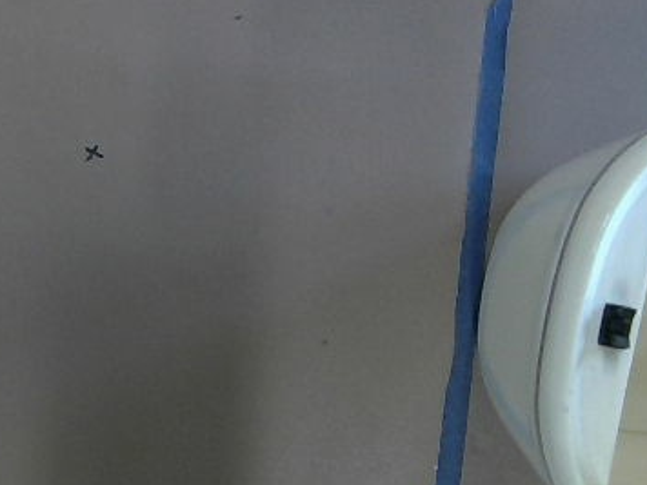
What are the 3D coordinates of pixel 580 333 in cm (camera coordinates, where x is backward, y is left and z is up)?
(-22.9, -6.8, -2.4)

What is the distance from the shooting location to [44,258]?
36.0 centimetres

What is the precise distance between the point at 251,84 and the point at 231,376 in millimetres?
127

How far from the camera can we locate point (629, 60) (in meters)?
0.363

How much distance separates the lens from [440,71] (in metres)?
0.361

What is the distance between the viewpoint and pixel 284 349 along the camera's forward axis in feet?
1.192

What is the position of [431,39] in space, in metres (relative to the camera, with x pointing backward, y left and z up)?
(-0.361, -0.046, 0.087)

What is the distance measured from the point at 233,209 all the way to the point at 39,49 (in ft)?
0.361

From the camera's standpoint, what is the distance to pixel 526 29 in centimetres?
36.1

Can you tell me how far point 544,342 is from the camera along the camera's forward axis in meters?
0.234

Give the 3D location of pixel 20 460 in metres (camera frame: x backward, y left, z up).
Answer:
(-0.362, 0.132, -0.096)

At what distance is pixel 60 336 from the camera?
36.1 centimetres

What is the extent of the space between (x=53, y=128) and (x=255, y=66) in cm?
9.2

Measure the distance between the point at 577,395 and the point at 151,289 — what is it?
0.640 ft

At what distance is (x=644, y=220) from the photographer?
0.232 meters

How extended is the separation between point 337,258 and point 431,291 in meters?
0.043

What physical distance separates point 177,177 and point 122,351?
0.261 ft

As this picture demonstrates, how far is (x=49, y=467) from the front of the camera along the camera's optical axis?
363mm
